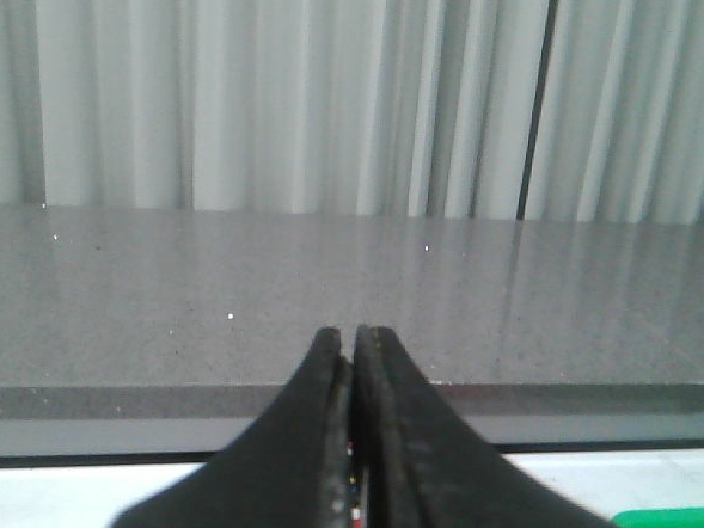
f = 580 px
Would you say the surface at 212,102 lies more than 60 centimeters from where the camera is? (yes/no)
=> Yes
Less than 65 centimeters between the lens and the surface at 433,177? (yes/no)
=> No
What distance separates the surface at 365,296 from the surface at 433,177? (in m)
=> 0.491 meters
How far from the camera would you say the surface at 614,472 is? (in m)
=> 0.637 meters
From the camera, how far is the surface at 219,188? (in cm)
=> 115.2 centimeters
